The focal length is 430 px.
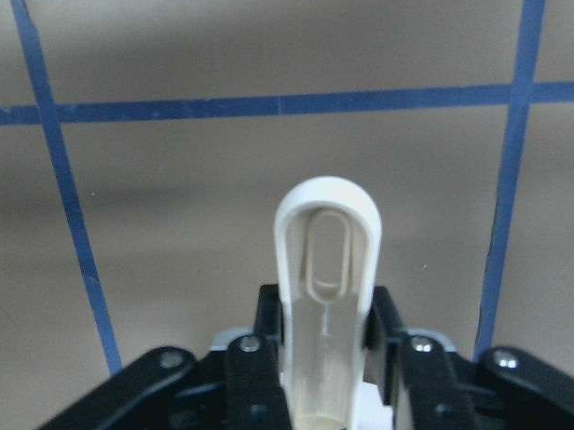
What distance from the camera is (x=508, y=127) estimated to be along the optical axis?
0.21m

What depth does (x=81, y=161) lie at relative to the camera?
0.769 feet

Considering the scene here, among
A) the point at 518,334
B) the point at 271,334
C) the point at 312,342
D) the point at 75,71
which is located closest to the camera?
the point at 271,334

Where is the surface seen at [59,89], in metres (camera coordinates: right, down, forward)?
(-0.117, -0.065, 0.222)

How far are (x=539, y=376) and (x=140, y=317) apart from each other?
8.83 inches

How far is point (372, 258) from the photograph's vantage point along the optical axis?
0.429 feet

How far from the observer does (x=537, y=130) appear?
211mm

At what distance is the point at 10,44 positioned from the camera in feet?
0.71

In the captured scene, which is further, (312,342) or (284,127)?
(284,127)

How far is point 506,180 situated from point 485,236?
0.03m

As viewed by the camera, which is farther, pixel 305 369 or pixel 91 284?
pixel 91 284

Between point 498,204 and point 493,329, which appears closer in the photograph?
point 498,204

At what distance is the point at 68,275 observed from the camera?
25.9cm

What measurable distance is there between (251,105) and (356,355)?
13.2cm

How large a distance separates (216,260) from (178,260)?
0.02 meters

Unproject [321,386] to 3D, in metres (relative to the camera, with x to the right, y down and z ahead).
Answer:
(0.013, 0.066, 0.165)

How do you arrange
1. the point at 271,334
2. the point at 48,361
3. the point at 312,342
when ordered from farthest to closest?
the point at 48,361 → the point at 312,342 → the point at 271,334

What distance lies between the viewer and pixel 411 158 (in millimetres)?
220

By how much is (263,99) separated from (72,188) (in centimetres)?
11.8

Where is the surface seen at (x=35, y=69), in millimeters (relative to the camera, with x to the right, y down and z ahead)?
(-128, -74, 219)

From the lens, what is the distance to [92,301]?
264 millimetres

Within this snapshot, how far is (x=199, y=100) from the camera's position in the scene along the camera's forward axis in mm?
219

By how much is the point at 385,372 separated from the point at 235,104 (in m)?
0.15
